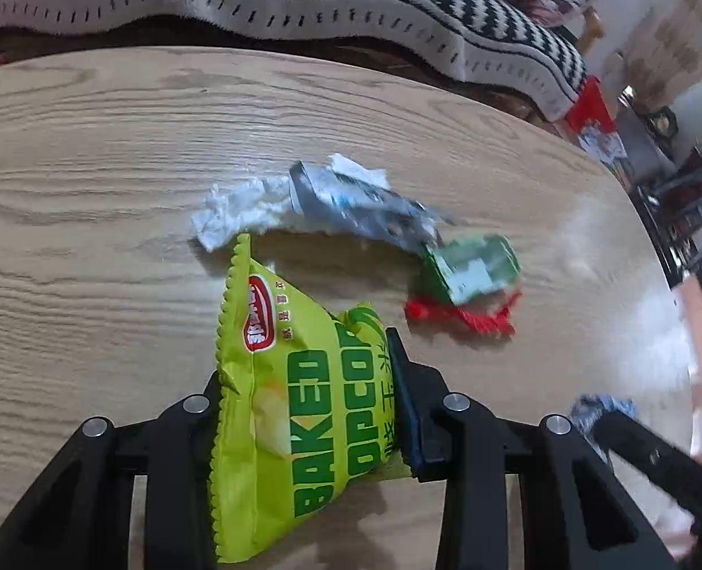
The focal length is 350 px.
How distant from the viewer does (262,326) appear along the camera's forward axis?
0.093 m

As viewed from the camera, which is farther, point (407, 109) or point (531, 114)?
point (531, 114)

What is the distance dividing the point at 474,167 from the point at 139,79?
0.287 metres

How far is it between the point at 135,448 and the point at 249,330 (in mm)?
45

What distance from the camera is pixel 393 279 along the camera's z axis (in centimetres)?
20.0

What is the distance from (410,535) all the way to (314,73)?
33.8cm

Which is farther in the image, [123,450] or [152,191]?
[152,191]

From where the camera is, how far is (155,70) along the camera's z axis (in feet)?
0.666

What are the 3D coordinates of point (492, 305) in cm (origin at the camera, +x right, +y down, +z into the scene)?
(9.5, 1.5, 22.0)

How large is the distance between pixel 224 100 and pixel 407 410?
9.16 inches

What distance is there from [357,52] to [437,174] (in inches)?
19.97

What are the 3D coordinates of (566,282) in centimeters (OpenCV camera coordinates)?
(18.9, 0.2, 26.2)

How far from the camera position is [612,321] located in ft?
0.894

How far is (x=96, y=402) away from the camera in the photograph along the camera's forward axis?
4.70 inches

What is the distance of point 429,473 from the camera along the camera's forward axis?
7.2cm

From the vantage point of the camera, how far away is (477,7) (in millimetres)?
526

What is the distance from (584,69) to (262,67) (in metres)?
0.982

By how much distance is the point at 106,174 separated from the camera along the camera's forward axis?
16.1cm

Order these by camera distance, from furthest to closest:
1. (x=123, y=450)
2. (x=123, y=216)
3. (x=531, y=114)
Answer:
(x=531, y=114)
(x=123, y=216)
(x=123, y=450)

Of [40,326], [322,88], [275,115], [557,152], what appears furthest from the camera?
[557,152]

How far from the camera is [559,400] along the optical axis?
210 mm

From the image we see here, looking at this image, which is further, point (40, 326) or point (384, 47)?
point (384, 47)

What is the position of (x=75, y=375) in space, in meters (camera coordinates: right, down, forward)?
(-0.125, 0.046, 0.119)
